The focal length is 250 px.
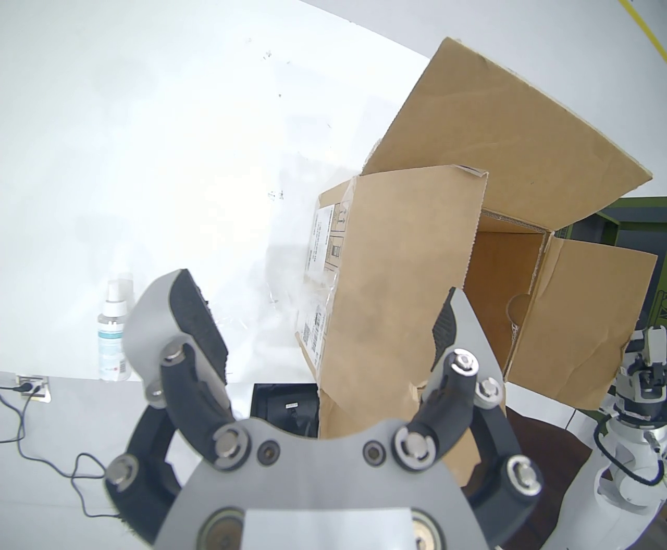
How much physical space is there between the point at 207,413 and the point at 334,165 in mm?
393

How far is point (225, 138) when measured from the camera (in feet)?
1.12

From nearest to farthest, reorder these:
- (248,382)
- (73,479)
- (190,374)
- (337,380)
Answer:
(190,374) → (337,380) → (248,382) → (73,479)

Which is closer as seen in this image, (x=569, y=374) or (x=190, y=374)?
(x=190, y=374)

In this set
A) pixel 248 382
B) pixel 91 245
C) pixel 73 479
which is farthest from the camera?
pixel 73 479

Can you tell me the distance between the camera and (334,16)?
0.34m

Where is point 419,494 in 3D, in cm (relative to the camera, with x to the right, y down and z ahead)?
(2.1, 4.8, 5.2)

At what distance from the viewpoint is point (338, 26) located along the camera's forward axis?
0.35m

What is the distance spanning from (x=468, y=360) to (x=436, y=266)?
0.11 metres

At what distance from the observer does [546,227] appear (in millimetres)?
322

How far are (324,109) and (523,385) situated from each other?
1.666 feet

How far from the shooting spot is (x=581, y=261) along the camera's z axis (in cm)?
30.4

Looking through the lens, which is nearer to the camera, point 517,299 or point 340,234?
point 340,234

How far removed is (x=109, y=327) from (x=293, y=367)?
0.28 m

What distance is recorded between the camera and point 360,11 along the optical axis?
89.8cm

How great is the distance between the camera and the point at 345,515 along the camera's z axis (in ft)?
0.16

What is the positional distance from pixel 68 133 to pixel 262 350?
40.2 centimetres

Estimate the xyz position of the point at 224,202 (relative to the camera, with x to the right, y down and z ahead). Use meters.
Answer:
(-0.146, -0.107, 0.359)

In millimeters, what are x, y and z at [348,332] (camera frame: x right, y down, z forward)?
(24, 55, 245)

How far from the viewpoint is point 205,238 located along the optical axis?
0.36 m

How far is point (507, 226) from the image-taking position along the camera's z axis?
33.4 centimetres

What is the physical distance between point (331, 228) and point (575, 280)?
331 mm

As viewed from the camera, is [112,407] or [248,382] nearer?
[248,382]
